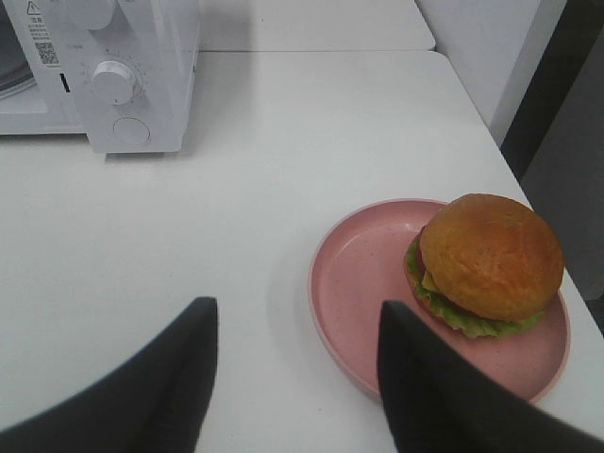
For alignment with the burger at pixel 486,260, the direction of travel is right.
Aligning the TCP with the plate at pixel 359,283 requires a shift to the right.
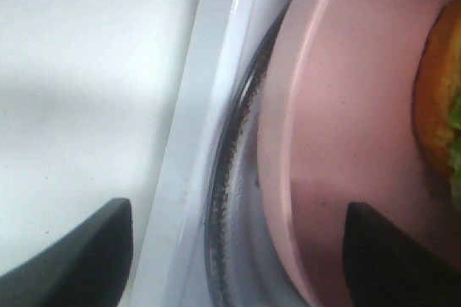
For alignment with the pink plate at pixel 353,103, the direction of travel is right.
